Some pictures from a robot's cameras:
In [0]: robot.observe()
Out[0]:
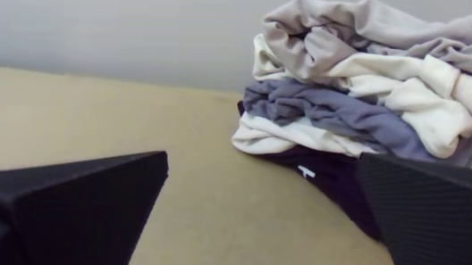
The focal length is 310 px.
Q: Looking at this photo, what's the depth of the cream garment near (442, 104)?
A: About 18.6cm.
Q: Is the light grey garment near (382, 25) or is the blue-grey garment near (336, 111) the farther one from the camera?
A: the blue-grey garment
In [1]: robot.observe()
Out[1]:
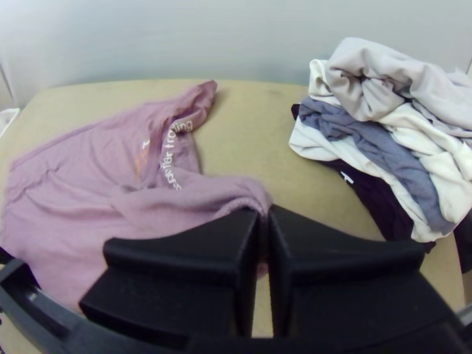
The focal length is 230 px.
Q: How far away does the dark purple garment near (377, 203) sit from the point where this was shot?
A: Estimated at 25.3cm.
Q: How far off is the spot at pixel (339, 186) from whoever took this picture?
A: Around 30.3cm.
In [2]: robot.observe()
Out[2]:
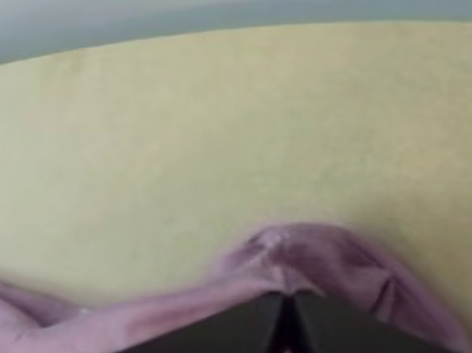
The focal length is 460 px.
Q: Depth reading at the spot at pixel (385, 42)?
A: It's about 19.3cm away.
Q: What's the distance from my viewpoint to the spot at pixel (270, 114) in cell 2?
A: About 20.4cm.
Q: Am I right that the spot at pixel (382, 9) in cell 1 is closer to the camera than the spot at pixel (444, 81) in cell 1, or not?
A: no
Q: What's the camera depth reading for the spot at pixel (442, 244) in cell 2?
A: I'd estimate 15.4cm.
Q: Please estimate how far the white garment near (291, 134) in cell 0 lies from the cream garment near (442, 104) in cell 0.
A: They're about 16.6cm apart.
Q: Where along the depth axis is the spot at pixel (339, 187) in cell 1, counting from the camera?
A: I'd estimate 30.2cm.
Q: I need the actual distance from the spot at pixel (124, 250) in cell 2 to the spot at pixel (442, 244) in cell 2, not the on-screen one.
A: It's about 14.1cm.
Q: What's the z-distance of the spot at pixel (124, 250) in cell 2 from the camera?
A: Looks like 21.1cm.
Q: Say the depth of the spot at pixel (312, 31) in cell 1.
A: Looks like 39.7cm.
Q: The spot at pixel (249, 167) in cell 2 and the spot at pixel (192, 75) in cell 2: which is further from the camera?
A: The spot at pixel (192, 75) in cell 2 is deeper.
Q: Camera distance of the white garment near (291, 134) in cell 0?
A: I'd estimate 32.5cm.
